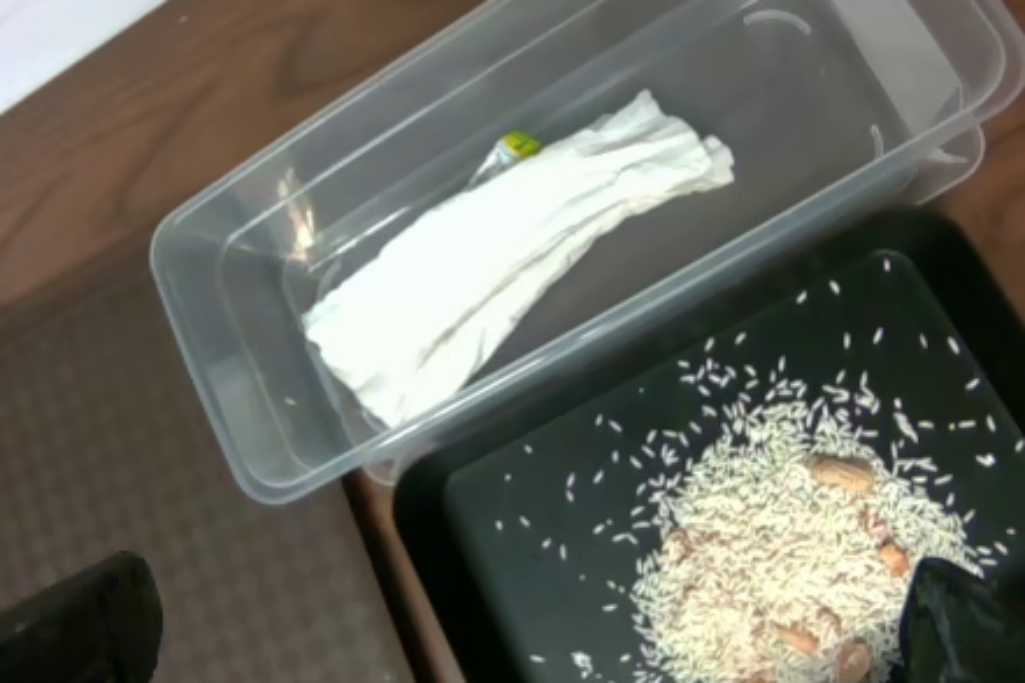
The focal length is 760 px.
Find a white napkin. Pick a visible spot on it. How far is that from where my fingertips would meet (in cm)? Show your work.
Where the fingertips would meet: at (519, 624), depth ≈ 9.5 cm
White napkin: at (405, 328), depth ≈ 34.9 cm
Forward = object depth - fingertip depth = 34.9 - 9.5 = 25.4 cm
Right of the fingertips ≈ -5.3 cm
Down from the fingertips ≈ -4.4 cm
Distance = √(forward² + right² + down²) = √(25.4² + (-5.3)² + (-4.4)²) = 26.3 cm
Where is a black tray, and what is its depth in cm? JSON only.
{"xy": [519, 598], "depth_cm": 36.4}
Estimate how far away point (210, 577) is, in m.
0.406
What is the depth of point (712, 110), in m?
0.356
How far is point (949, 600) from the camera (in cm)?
8.5
